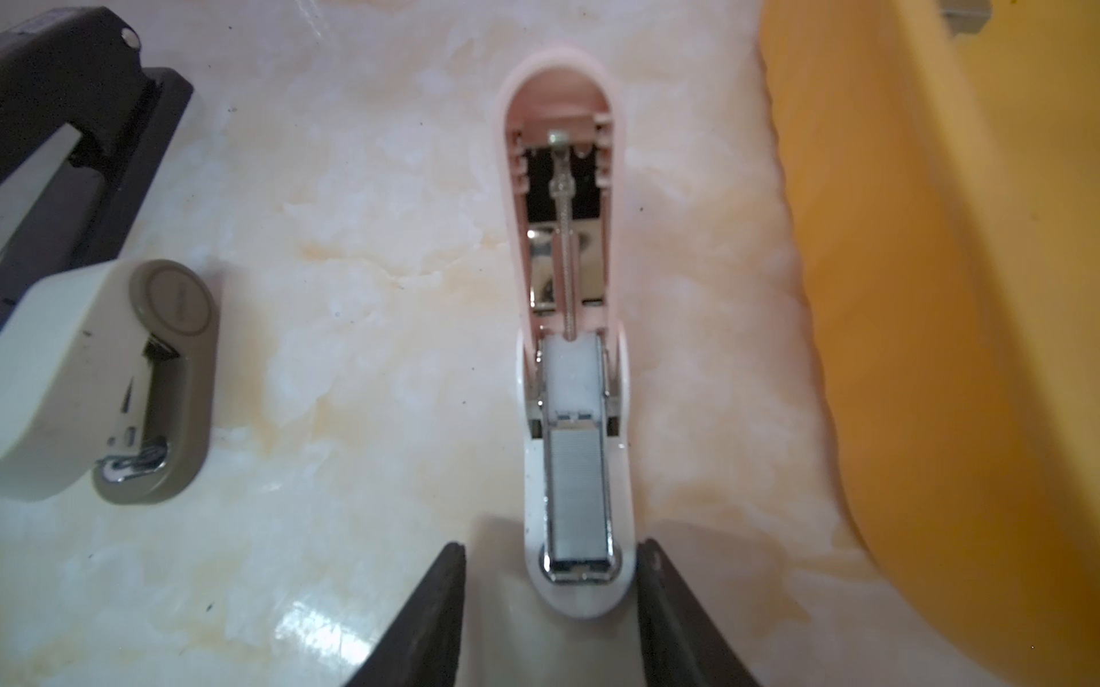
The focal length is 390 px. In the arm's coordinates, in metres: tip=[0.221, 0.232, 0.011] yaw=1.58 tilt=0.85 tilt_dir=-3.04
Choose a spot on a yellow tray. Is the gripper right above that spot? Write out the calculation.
Yellow tray: at (953, 298)
Going straight down, the gripper lands at: (542, 563)
Error right in the image ≈ 0.066 m
Error up in the image ≈ 0.039 m
Image right, in the arm's axes = (cos(yaw), sin(yaw)) = (cos(1.58), sin(1.58)) = (-0.009, 1.000)
Image up, in the arm's axes = (-sin(yaw), cos(yaw)) = (-1.000, -0.009)
Move = error right × image right + error up × image up = 0.066 × (-0.009, 1.000) + 0.039 × (-1.000, -0.009) = (-0.040, 0.066) m
Goal = tip + move = (0.221, 0.232) + (-0.040, 0.066) = (0.181, 0.298) m
Distance to move = √((-0.040)² + 0.066²) = 0.077 m
Lined up (within 0.02 m)? 0.077 ≥ 0.02, so no
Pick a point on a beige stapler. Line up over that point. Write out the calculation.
Beige stapler: at (113, 381)
Going straight down, the gripper lands at: (542, 563)
Error right in the image ≈ -0.110 m
Error up in the image ≈ 0.041 m
Image right, in the arm's axes = (cos(yaw), sin(yaw)) = (cos(1.58), sin(1.58)) = (-0.009, 1.000)
Image up, in the arm's axes = (-sin(yaw), cos(yaw)) = (-1.000, -0.009)
Move = error right × image right + error up × image up = -0.110 × (-0.009, 1.000) + 0.041 × (-1.000, -0.009) = (-0.040, -0.110) m
Goal = tip + move = (0.221, 0.232) + (-0.040, -0.110) = (0.181, 0.122) m
Distance to move = √((-0.040)² + (-0.110)²) = 0.117 m
Lined up before the move (within 0.02 m)? 0.117 ≥ 0.02, so no
